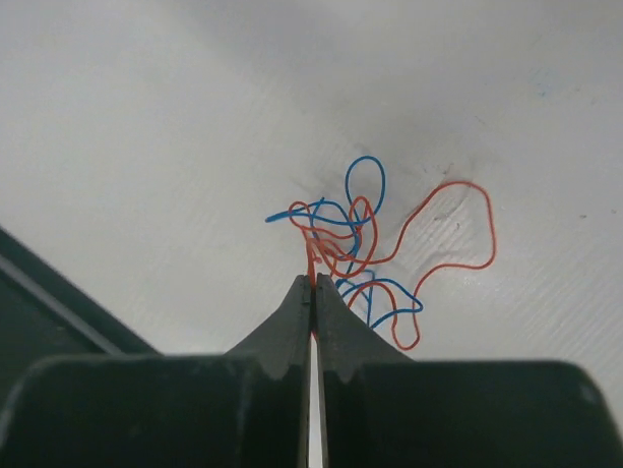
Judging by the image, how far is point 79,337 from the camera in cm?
31.7

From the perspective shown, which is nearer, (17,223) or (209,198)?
(209,198)

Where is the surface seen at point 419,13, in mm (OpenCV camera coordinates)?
(65, -134, 238)

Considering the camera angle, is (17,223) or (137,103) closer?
(137,103)

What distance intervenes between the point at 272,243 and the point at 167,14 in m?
0.170

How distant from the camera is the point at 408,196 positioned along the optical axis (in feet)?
0.841

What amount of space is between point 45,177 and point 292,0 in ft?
0.736

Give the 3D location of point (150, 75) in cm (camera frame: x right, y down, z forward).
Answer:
(-11.1, -11.0, 27.5)

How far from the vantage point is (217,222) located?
0.283m

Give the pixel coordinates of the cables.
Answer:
(369, 242)

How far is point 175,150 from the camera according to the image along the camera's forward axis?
280mm

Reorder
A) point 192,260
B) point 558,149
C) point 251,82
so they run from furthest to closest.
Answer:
1. point 192,260
2. point 251,82
3. point 558,149

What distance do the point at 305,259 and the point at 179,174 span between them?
10.8 cm

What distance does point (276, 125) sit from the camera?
0.868 ft

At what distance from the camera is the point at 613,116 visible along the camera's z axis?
228 millimetres

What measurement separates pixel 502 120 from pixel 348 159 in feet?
0.318

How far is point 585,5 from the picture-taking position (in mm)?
222

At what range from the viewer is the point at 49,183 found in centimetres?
30.3
